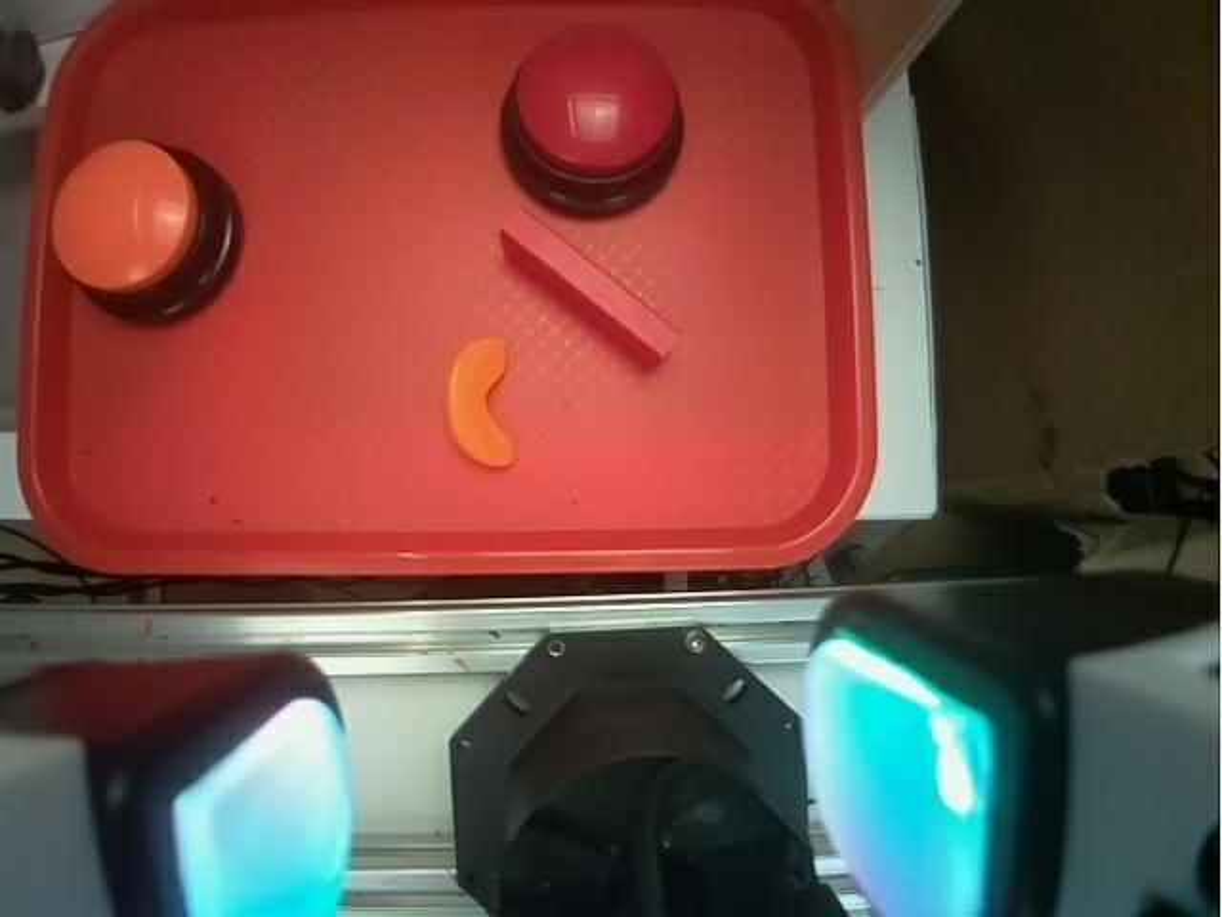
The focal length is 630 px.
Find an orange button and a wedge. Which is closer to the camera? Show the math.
Orange button: pixel (140, 222), depth ≈ 26.5 cm
Wedge: pixel (482, 402), depth ≈ 29.5 cm
Compare the depths: 26.5 < 29.5
Closer to the camera: orange button
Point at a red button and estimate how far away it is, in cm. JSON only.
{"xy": [594, 109], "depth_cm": 27.5}
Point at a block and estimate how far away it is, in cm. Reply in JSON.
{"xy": [587, 289], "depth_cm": 28.1}
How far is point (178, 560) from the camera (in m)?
0.29
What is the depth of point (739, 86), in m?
0.31
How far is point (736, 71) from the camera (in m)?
0.31
